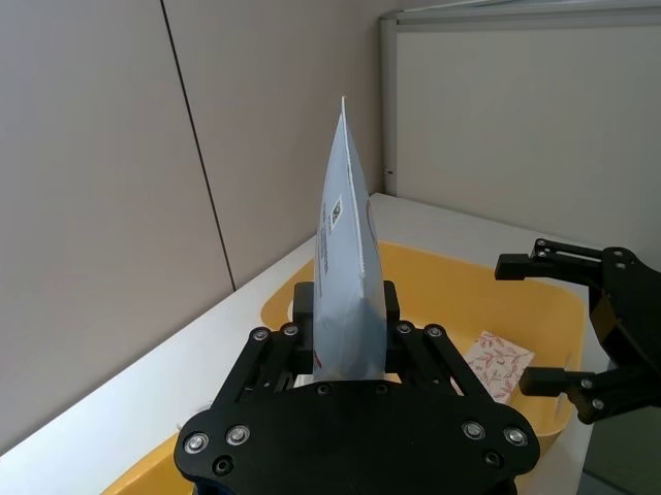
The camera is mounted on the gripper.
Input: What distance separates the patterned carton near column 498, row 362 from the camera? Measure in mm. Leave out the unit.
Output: 464
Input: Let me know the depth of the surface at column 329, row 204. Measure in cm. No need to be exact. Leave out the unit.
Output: 15
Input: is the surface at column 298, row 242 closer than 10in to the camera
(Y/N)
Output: N
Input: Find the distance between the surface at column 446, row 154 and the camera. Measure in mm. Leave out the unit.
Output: 837
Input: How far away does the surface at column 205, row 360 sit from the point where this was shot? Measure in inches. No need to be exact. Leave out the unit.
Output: 21
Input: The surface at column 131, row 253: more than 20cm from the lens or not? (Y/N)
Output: Y
